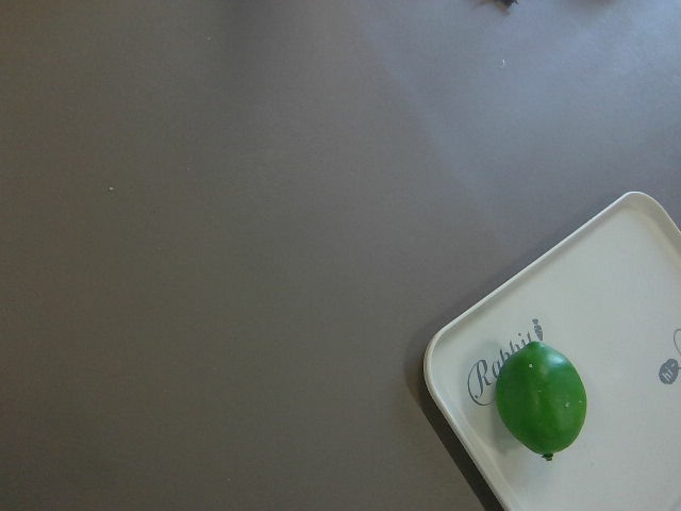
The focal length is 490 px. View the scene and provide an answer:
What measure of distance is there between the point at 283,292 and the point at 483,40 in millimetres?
323

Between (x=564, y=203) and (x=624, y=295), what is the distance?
92mm

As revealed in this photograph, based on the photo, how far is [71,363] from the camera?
0.272 metres

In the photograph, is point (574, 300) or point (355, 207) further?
point (574, 300)

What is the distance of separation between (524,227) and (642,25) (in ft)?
1.165

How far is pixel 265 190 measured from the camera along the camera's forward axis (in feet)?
1.133

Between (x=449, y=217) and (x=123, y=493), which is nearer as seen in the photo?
(x=123, y=493)

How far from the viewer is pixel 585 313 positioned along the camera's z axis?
15.77 inches

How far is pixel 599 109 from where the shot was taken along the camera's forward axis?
1.622 ft

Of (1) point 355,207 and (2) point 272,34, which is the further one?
(2) point 272,34

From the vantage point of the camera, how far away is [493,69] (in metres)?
0.462

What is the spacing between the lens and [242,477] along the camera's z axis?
0.281 meters

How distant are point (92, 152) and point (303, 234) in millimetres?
145

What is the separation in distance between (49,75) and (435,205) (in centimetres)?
28.4

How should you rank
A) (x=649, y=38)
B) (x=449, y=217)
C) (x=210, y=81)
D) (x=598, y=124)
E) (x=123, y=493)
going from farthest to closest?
(x=649, y=38)
(x=598, y=124)
(x=449, y=217)
(x=210, y=81)
(x=123, y=493)

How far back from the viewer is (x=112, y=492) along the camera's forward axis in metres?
0.259

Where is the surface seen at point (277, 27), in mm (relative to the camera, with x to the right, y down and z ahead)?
(-51, -185, 396)

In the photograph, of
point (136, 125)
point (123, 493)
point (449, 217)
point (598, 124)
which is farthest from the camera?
point (598, 124)

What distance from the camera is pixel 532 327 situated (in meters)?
0.379

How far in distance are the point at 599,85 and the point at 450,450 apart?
1.322ft

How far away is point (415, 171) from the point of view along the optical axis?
393mm

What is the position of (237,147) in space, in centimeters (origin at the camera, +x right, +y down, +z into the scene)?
(-7.3, -7.8, 34.9)

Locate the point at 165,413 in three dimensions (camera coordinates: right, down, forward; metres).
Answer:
(-0.099, 0.088, 0.279)
